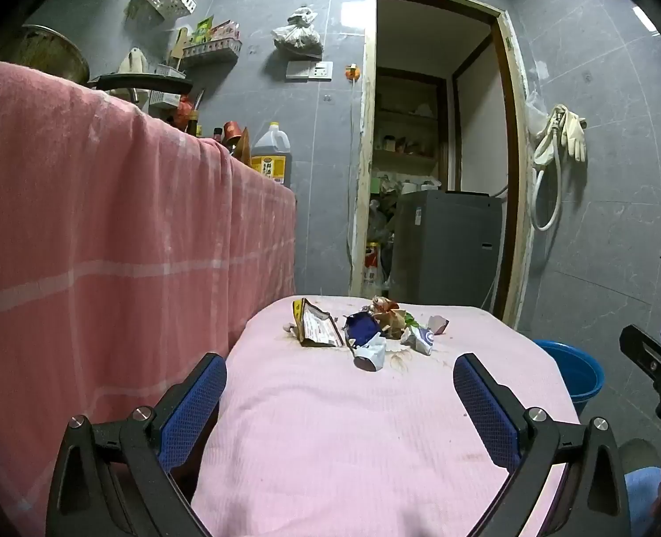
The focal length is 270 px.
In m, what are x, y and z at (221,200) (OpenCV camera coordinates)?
(-0.123, -0.077, 0.281)

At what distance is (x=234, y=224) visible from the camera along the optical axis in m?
0.35

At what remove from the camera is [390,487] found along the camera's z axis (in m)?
0.14

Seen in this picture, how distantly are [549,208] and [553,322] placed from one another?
0.48 m

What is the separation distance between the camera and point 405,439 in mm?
182

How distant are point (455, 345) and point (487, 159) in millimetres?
1635

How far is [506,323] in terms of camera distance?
3.308 ft

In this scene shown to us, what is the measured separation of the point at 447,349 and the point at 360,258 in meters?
0.65

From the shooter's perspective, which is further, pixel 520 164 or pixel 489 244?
pixel 489 244

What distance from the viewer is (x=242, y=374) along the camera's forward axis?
264 millimetres

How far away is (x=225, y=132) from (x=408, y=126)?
1.77 meters

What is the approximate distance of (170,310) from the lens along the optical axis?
0.20 m

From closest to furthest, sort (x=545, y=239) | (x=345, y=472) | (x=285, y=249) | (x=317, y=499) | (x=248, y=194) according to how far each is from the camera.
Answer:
(x=317, y=499), (x=345, y=472), (x=248, y=194), (x=285, y=249), (x=545, y=239)

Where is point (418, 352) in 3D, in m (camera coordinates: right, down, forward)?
(0.110, 0.104, 0.315)

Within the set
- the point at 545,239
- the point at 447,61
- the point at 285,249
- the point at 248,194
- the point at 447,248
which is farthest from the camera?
the point at 447,61

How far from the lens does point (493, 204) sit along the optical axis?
4.212 feet

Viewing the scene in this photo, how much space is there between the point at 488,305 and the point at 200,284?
59.03 inches

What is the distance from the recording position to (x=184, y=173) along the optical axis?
8.06 inches

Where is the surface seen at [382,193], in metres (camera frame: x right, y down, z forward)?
(0.395, -0.576, 1.989)

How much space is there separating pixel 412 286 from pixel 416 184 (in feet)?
3.62

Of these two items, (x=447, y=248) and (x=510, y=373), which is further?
(x=447, y=248)

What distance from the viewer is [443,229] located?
128.5 centimetres

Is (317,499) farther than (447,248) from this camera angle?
No
